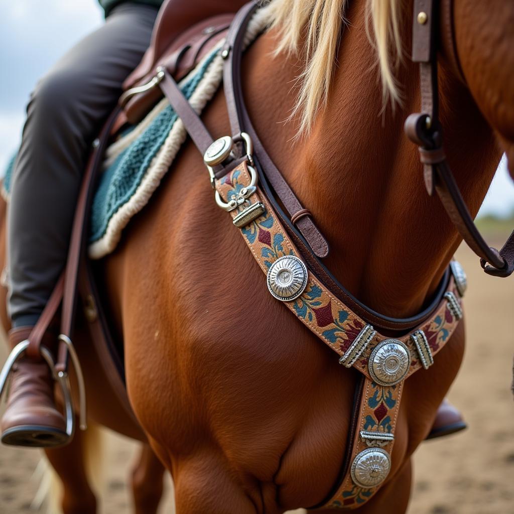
Q: Is the silver buckle located at <142, 87> out past 1 m from the camera? (yes/no)
A: Yes
Q: Is the brown leather boot located at <446, 421> out past 4 m from the camera? (yes/no)
A: No
Q: Is the saddle blanket located at <146, 154> out past 0.6 m from the camera? (yes/no)
A: Yes
Q: Is the black riding pants located at <64, 151> out past 4 m from the camera? (yes/no)
A: No
Q: Is the surface at <234, 95> out past 0.93 m from the camera? (yes/no)
A: Yes
Q: Is the surface at <429, 234> out past 2.2 m from the camera? (yes/no)
A: No
Q: Which of the surface at <371, 77> or the surface at <101, 398> is the shorter distance from the camera?
A: The surface at <371, 77>
Q: The saddle blanket located at <146, 154> is how far from the brown leather boot located at <446, 421> (metres)?
A: 0.78 m
